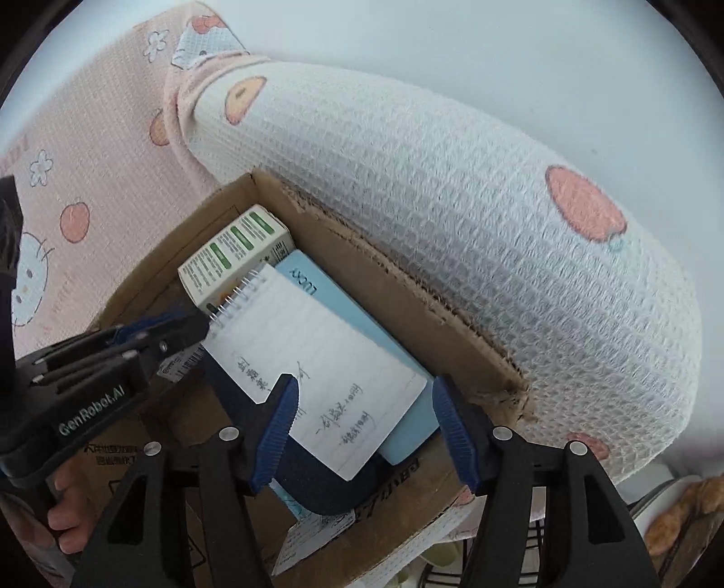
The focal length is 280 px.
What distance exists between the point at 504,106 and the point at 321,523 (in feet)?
1.214

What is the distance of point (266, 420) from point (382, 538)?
95mm

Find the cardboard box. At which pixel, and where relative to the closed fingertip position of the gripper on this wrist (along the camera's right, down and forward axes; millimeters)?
(385, 290), offset (13, -46, 37)

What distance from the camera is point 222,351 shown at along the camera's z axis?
177mm

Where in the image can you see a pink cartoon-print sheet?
(91, 158)

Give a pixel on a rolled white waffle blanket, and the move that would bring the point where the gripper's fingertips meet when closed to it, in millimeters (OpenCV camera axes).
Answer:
[453, 204], offset (44, -86, -3)

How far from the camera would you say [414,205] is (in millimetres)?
138

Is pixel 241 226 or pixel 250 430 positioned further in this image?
pixel 241 226

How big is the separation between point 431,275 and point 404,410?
8.5cm

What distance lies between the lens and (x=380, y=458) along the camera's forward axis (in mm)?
170

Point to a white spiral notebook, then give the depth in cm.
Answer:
(317, 344), 17.7 cm

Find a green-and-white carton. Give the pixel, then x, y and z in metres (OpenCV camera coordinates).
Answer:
(235, 253), at (-0.098, -0.041, 0.201)

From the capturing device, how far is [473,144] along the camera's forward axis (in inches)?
4.87

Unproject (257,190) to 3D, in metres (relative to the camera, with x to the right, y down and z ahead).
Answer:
(-0.091, -0.102, 0.219)

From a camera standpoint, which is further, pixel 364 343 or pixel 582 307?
pixel 364 343

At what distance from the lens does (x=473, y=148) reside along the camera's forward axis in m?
0.123

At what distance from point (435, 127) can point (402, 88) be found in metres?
0.059

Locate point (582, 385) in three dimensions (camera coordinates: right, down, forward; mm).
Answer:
(126, 45, 116)

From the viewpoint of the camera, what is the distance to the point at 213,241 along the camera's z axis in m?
0.209

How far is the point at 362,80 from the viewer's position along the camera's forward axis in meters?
0.160

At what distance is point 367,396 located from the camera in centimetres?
16.6
